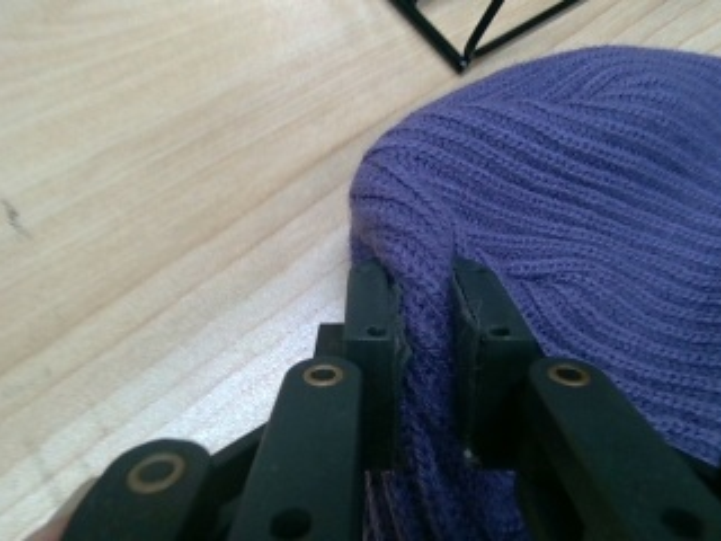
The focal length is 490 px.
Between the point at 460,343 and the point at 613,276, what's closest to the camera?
The point at 460,343
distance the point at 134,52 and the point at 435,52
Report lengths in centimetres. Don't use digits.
Ten centimetres
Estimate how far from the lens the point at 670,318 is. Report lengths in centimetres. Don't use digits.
Twelve centimetres
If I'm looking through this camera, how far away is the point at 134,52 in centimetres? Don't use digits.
Seventeen centimetres
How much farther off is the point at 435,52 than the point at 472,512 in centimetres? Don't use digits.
Eight centimetres
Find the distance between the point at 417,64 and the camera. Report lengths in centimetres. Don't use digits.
Seventeen centimetres
